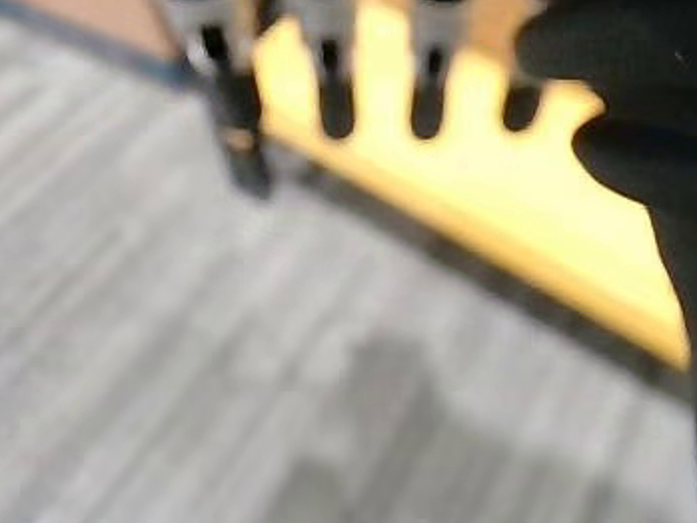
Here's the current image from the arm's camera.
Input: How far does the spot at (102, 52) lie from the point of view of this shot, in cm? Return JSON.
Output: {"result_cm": 78.6}
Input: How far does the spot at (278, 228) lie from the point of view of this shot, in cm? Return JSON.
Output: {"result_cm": 65.3}
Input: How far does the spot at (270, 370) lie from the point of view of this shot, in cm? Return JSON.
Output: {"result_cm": 57.8}
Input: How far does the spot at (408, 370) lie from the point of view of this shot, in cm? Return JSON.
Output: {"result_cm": 57.6}
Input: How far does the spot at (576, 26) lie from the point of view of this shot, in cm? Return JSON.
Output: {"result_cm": 6.6}
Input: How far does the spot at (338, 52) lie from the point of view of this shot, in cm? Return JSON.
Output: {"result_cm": 15.3}
